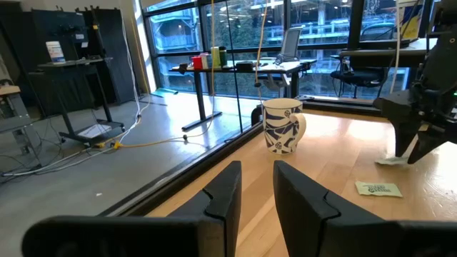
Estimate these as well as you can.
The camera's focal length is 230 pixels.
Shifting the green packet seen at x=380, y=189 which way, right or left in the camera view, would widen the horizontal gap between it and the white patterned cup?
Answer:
right
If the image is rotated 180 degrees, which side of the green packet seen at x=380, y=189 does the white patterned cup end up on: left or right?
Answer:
right
